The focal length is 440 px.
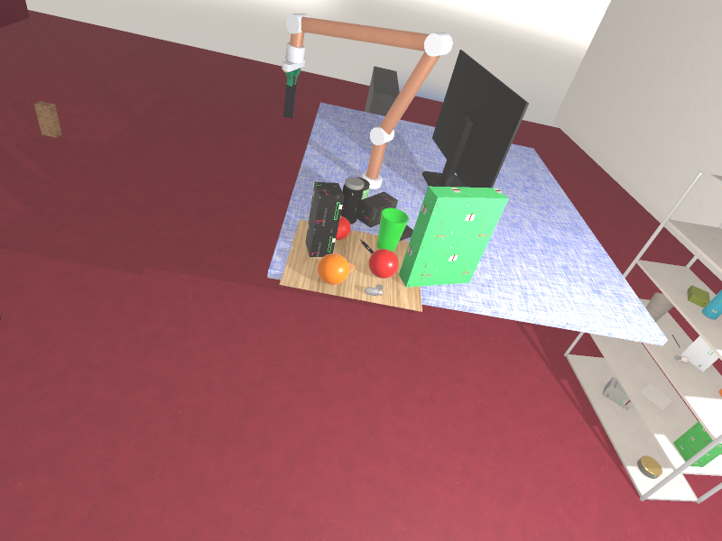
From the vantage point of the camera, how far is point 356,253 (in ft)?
4.255

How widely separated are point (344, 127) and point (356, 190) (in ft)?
2.737

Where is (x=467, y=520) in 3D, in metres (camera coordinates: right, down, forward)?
(0.371, 0.868, 1.532)

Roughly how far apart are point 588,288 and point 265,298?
1.422 m

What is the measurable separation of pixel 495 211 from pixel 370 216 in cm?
41.6

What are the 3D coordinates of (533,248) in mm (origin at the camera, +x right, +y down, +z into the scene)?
(601, -77, 1538)

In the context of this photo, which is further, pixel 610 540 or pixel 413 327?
pixel 413 327

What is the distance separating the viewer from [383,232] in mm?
1293

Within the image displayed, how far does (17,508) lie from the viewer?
1.294 meters

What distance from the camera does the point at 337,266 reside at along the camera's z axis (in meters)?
1.119

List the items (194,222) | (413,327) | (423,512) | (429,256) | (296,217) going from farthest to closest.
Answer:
(194,222) > (413,327) > (423,512) > (296,217) > (429,256)

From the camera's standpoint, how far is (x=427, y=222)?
1097 mm

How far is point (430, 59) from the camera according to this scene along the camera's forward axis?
51.75 inches

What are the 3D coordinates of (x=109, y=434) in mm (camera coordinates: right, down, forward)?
(-860, 560, 1513)

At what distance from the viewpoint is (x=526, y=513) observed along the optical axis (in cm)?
159.5

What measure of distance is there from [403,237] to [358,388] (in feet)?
2.555

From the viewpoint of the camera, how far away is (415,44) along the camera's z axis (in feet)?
4.331

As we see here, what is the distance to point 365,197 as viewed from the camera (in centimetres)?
145.2

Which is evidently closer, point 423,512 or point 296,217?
point 296,217

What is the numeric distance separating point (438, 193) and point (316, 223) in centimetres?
32.7

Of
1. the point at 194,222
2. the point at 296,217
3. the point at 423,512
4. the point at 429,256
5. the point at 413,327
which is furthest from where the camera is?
the point at 194,222

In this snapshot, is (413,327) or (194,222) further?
(194,222)

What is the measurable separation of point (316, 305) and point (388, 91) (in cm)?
119.2
